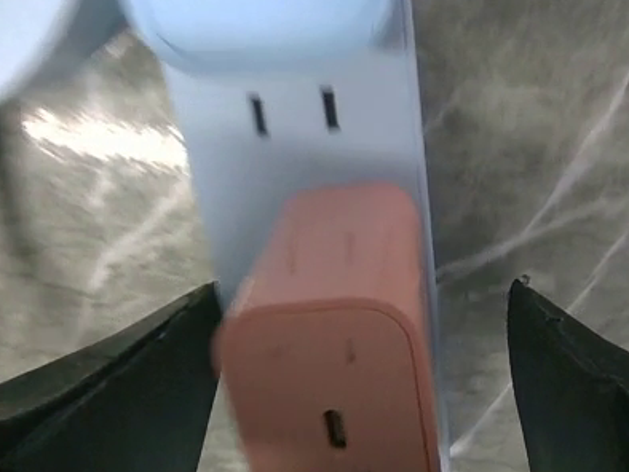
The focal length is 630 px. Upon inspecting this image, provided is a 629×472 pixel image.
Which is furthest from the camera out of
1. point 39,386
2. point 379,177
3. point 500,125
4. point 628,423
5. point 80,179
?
point 80,179

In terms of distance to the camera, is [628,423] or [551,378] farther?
[551,378]

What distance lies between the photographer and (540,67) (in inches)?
5.01

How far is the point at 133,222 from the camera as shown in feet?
0.516

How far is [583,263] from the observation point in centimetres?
14.5

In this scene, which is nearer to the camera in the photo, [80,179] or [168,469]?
[168,469]

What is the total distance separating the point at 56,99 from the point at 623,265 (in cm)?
13.7

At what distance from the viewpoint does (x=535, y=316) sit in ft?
0.382

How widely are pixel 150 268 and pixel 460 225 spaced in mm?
78

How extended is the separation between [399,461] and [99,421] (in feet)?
0.138

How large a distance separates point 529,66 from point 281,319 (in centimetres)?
8.2

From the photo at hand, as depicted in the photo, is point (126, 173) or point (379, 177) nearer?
point (379, 177)

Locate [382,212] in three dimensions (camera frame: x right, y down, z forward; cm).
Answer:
(1.1, -0.4, 10.3)

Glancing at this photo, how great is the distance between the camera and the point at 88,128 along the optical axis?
148 millimetres

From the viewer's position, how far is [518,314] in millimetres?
132

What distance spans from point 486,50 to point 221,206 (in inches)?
2.49

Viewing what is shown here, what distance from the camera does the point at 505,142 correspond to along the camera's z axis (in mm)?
135

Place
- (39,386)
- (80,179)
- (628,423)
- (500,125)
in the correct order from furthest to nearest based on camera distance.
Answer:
(80,179) > (500,125) > (39,386) > (628,423)

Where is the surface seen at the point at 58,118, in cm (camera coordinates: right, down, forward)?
(-5.8, -2.7, 14.8)

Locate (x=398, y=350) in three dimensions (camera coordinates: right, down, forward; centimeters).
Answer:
(1.1, 1.5, 8.0)

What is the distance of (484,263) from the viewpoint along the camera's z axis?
0.149m

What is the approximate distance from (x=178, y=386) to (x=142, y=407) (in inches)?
0.62

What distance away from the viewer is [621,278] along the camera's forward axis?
0.145 meters
